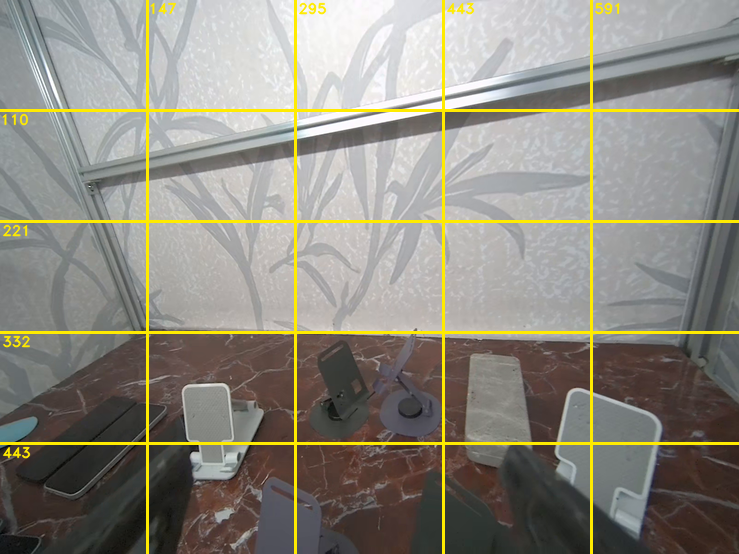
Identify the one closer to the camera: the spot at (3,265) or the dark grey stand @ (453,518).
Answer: dark grey stand @ (453,518)
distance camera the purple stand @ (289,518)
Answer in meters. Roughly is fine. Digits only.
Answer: 0.23
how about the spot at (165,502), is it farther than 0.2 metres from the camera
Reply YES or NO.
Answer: NO
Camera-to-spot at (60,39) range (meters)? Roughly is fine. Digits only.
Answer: 0.63
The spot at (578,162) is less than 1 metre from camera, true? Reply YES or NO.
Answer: YES
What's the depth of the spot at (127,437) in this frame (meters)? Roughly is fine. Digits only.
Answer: 0.43
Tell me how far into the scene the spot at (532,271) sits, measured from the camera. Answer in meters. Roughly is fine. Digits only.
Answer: 0.57
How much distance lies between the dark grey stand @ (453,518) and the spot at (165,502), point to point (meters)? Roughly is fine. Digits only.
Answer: 0.24
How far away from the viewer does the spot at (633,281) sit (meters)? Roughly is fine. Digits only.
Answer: 0.54
